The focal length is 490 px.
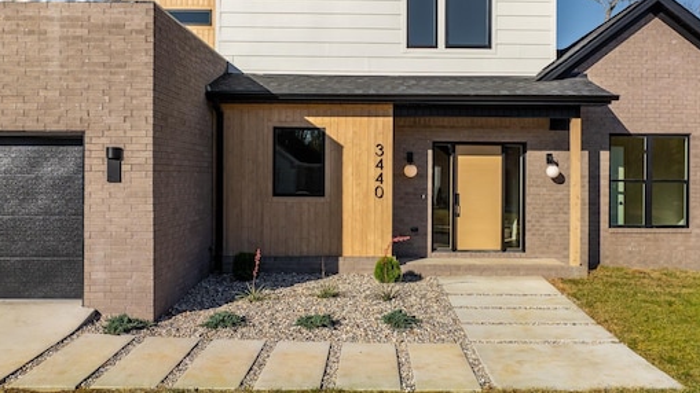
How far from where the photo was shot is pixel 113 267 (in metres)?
6.57

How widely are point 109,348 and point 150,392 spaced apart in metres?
1.34

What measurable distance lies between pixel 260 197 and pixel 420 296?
3519 mm

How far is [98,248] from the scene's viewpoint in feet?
21.6

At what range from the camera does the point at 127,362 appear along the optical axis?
17.2 feet

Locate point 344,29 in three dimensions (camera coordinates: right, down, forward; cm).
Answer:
(-10, -347, 998)

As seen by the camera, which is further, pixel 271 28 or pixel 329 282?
pixel 271 28

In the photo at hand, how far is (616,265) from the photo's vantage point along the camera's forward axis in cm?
952

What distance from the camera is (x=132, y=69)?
21.3ft

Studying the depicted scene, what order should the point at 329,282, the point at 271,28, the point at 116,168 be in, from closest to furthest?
1. the point at 116,168
2. the point at 329,282
3. the point at 271,28

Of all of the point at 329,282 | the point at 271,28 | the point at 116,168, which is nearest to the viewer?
the point at 116,168

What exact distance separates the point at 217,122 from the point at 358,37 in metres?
3.36

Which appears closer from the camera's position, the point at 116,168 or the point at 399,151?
the point at 116,168

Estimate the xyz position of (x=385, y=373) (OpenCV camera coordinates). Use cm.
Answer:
(36, 175, 487)

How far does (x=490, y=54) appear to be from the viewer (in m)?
9.88

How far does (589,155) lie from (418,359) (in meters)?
6.39

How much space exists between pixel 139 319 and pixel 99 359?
1204mm

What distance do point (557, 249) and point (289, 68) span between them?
6.65 metres

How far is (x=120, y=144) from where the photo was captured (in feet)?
21.5

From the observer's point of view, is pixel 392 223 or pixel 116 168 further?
pixel 392 223

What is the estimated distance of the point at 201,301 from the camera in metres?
7.39

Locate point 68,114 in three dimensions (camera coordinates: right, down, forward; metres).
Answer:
(-3.67, -1.08, 6.58)

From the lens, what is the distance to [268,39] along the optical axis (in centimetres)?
1005
